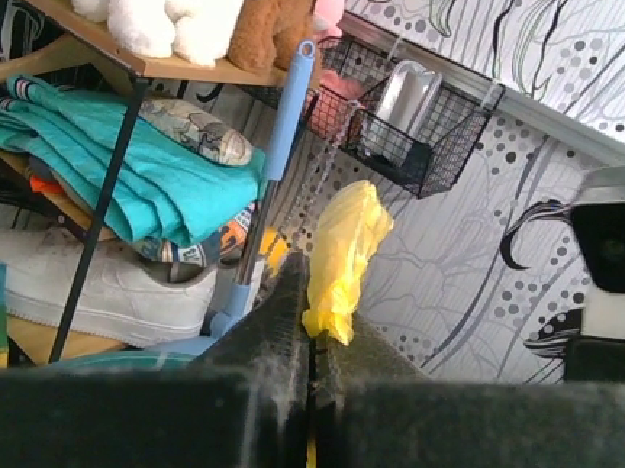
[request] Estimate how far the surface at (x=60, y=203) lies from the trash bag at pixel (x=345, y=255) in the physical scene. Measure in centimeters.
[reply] Around 48.7 cm.
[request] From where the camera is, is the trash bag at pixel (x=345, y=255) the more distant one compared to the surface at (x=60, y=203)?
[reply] Nope.
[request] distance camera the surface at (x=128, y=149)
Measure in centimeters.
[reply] Around 53.3 cm.
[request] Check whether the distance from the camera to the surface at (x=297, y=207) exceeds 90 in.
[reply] Nope.
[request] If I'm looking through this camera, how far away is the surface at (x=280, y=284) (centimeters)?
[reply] Around 12.4 cm.
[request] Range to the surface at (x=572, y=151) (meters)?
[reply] Around 0.729 m.
